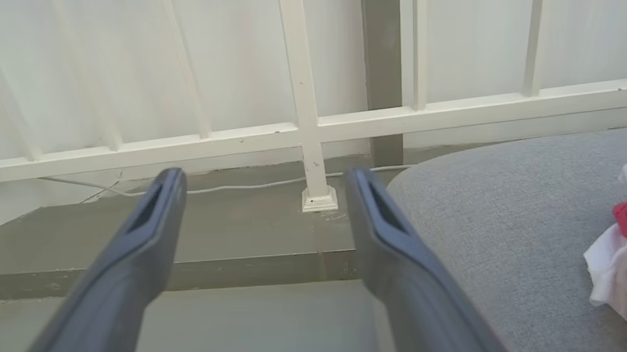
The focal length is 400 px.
Query: Would you say the spot at (86,320) or the spot at (308,298) is farther from the camera?
Result: spot at (308,298)
Query: What is the distance between the spot at (163,256) and the spot at (440,45), measured point to point in m? Round it. Number only.
Result: 0.93
Query: Find the distance between the spot at (242,247) and the camera. Measure in m. Round it. Number only.
Result: 0.76
Query: Find the distance between the spot at (401,104) and the camera. Measure in m. Round it. Number only.
Result: 0.93
Query: In this picture, how far from the camera is the spot at (440,45) in m? Round it. Number only.
Result: 0.91
